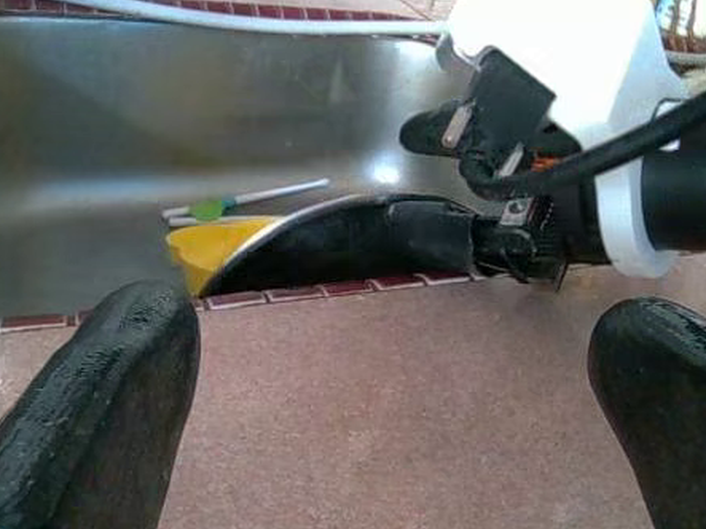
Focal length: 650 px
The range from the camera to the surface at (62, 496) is 5.9 cm.
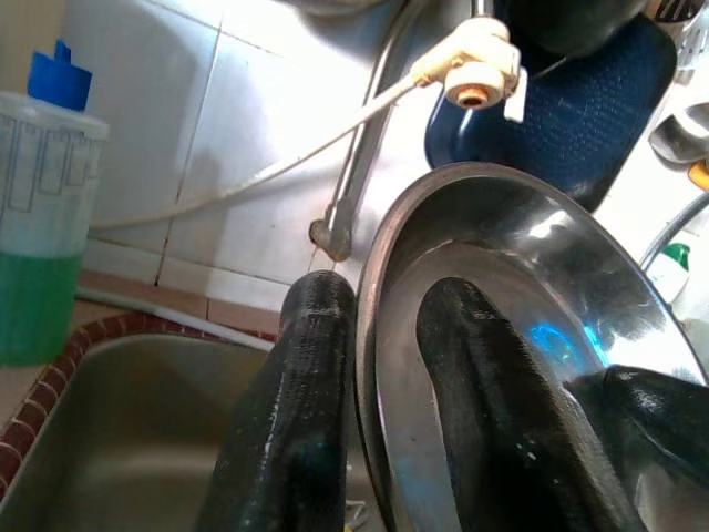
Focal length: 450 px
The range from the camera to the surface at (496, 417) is 6.1 cm.
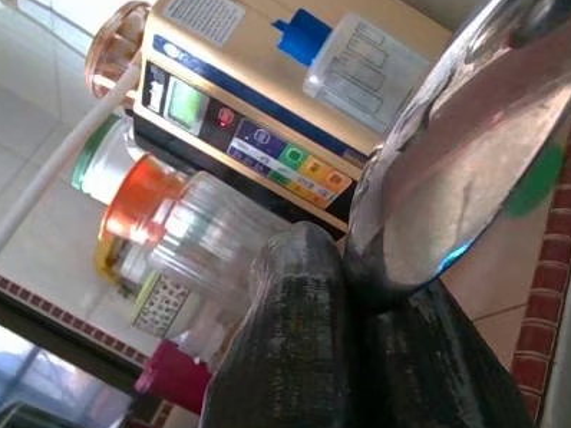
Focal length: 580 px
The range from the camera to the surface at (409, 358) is 6.5 cm.
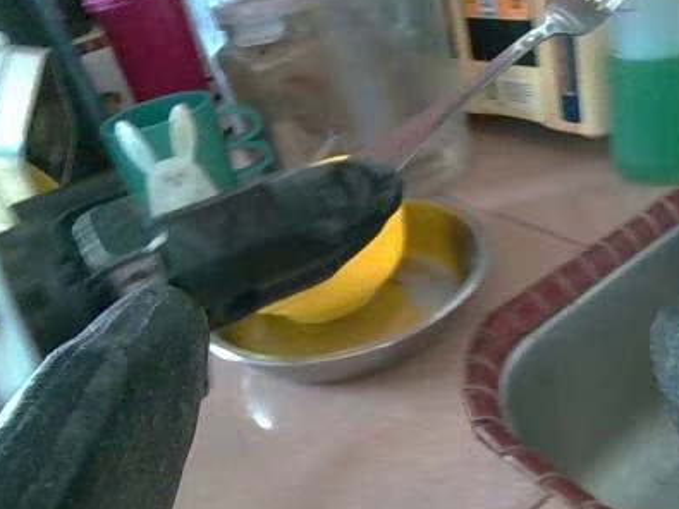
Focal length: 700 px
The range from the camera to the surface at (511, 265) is 39.3 cm.
